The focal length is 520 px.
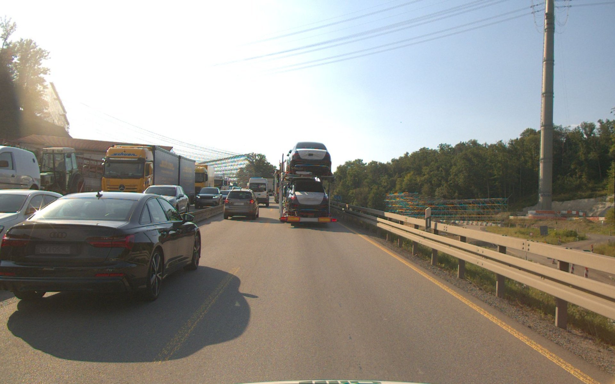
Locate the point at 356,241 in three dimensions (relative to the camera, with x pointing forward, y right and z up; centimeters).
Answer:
(1644, 139, -160)

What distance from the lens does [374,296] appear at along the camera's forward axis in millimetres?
7720

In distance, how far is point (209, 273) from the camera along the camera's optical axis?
378 inches

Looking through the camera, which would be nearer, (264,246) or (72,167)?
(264,246)

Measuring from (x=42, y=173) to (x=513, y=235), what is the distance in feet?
56.6

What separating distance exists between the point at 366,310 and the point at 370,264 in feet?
14.7

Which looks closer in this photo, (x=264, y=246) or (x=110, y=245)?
(x=110, y=245)

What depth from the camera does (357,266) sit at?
10802 mm

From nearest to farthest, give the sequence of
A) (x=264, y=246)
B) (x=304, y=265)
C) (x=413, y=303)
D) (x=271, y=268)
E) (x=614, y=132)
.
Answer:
(x=413, y=303) → (x=271, y=268) → (x=304, y=265) → (x=264, y=246) → (x=614, y=132)

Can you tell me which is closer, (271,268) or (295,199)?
(271,268)

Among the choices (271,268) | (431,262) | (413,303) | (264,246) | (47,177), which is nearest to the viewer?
(413,303)

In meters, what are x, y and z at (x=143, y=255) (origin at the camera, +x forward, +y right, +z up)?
(6.64, -2.16, -0.81)

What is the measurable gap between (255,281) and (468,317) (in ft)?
12.3

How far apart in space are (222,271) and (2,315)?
4.31m

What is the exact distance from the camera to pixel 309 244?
593 inches

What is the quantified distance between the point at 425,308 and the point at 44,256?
15.4 feet

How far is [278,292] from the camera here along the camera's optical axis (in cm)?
784

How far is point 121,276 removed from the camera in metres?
5.51

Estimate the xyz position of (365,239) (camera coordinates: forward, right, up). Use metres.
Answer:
(17.03, 1.76, -1.60)

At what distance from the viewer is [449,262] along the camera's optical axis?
12721mm

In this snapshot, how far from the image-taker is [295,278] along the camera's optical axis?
911 centimetres

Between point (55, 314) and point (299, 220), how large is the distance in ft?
54.3

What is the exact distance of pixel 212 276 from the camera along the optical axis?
908 cm
